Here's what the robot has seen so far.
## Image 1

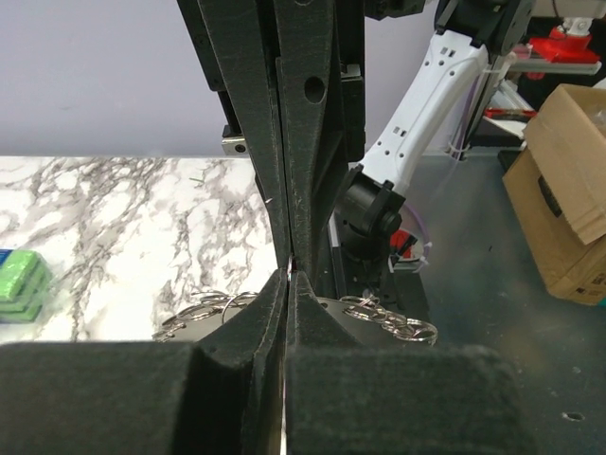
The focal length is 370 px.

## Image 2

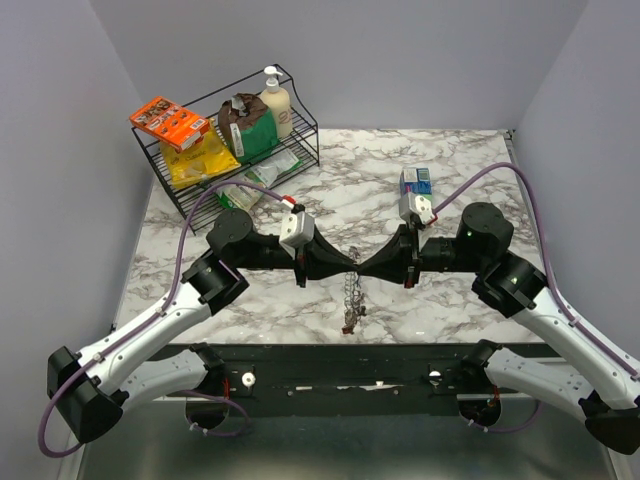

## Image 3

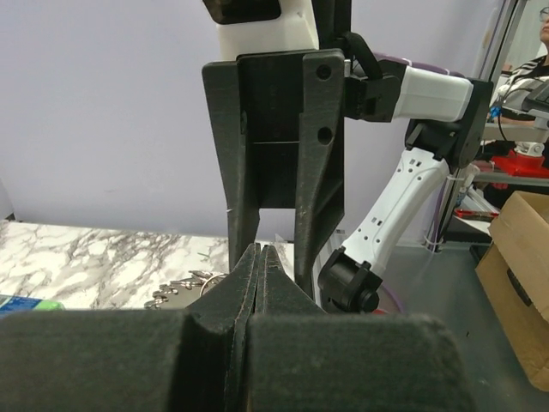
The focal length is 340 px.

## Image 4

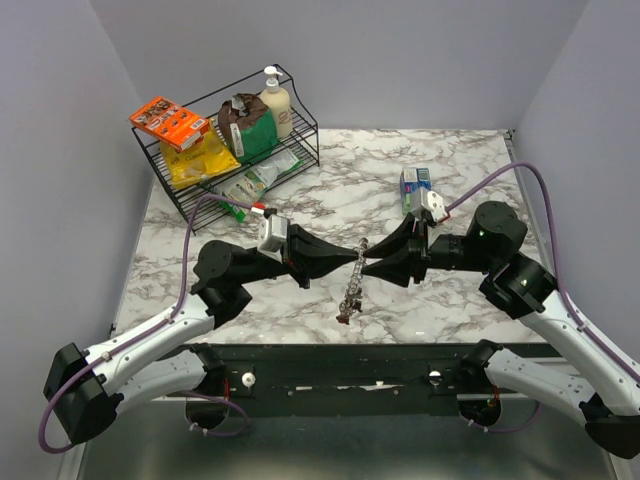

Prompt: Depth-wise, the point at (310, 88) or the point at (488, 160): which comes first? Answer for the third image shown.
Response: The point at (310, 88).

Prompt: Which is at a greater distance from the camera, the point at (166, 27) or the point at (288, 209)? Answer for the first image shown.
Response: The point at (166, 27).

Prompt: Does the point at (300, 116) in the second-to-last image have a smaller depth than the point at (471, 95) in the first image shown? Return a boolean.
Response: True

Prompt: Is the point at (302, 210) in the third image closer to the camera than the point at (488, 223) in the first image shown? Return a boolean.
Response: True

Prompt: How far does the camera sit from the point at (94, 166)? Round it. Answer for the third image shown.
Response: Around 0.77 metres.

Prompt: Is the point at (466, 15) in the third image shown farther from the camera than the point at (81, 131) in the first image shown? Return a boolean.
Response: False

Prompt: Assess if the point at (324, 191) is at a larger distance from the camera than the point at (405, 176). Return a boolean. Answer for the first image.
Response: False

